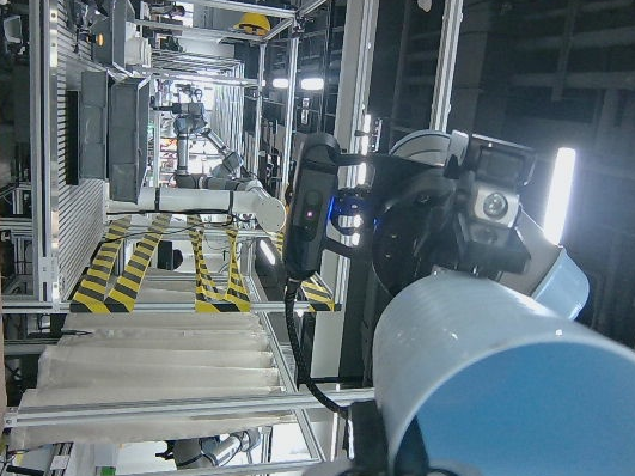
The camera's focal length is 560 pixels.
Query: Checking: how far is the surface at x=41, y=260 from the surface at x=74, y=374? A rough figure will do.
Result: 1.0 meters
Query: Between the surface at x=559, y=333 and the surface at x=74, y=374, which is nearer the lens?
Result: The surface at x=559, y=333
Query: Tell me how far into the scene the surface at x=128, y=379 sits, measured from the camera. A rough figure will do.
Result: 2.5 meters
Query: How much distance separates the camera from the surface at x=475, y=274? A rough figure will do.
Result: 0.2 meters
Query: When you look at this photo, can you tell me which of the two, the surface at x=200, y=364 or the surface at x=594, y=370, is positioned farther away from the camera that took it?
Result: The surface at x=200, y=364
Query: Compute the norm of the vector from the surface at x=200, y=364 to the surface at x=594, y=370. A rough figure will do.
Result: 2.7 meters
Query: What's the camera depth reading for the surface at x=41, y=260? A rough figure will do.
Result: 1.7 meters
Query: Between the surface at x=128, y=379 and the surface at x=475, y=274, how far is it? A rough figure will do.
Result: 2.6 meters
